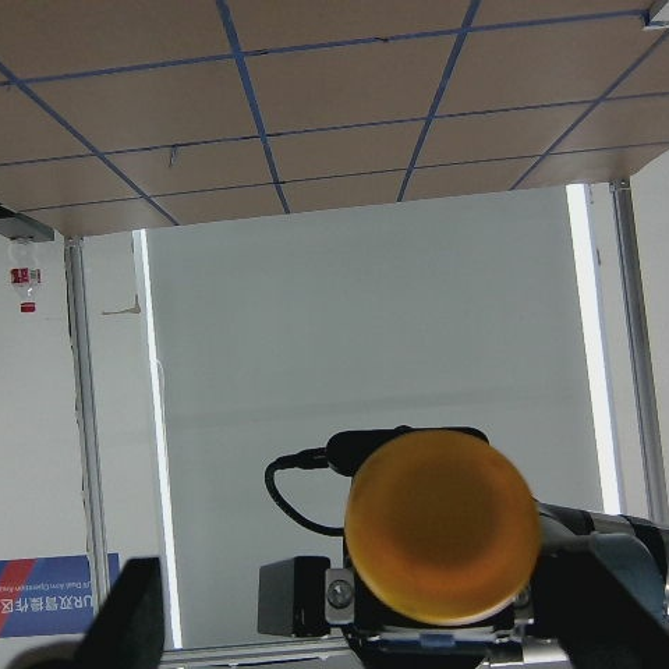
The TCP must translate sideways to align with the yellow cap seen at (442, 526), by 1.5 centimetres to the right.
